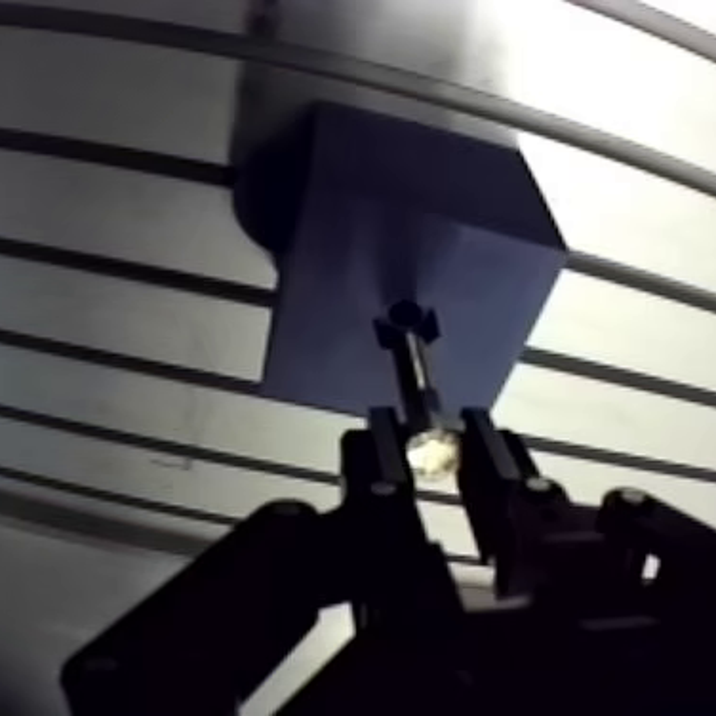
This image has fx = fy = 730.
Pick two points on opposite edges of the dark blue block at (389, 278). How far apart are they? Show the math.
Real span ≈ 9.6 cm
Opposite edges: (363, 411), (420, 126)
Span in pixels = √((420 - 363)² + (411 - 126)²) = 291 px
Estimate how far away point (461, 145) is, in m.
0.233
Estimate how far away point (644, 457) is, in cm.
34.6
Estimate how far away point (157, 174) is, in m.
0.262
